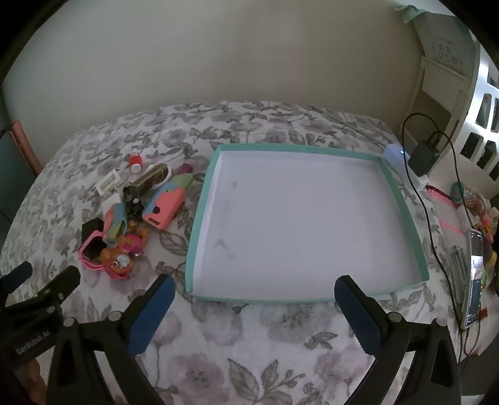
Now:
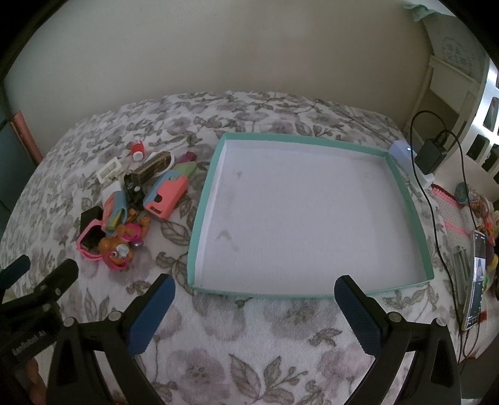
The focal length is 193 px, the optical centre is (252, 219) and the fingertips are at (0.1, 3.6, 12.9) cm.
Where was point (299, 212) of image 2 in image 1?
[293, 219]
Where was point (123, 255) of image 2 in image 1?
[124, 265]
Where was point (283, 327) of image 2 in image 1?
[280, 332]
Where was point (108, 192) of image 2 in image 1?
[108, 204]
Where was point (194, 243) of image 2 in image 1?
[192, 252]
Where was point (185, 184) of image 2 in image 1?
[182, 196]
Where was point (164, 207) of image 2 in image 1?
[162, 218]
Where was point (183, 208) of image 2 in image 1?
[180, 219]
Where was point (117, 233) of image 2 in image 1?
[118, 244]
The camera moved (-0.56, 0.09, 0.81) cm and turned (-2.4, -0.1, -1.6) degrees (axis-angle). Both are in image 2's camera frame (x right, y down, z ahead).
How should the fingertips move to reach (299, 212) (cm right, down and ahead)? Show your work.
Same point in image 1: (293, 219)
Lens distortion: small
Without the rotation = (293, 219) rotated by (2.4, 0.1, 1.6) degrees = (293, 212)
Parallax in x = 293 - 299 = -6 px, too small to triangulate
Depth by eye ≈ 23.7 cm
Right of the camera = (x - centre x) × depth / focal length = (299 - 252) × 23.7 / 193 = 5.8 cm
Down from the camera = (y - centre y) × depth / focal length = (212 - 219) × 23.7 / 193 = -0.9 cm
Offset = (right, down, depth) - fingertips = (5.8, -0.9, 23.7) - (0.1, 3.6, 12.9) = (5.7, -4.5, 10.8) cm
Between the fingers? no
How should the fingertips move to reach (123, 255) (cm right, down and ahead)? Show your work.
Same point in image 1: (124, 265)
Lens distortion: too large to triangulate
Depth by eye ≈ 18.0 cm
Right of the camera ≈ -14.7 cm
Down from the camera ≈ 4.1 cm
Offset = (right, down, depth) - fingertips = (-14.7, 4.1, 18.0) - (0.1, 3.6, 12.9) = (-14.8, 0.5, 5.1) cm
Between the fingers? no
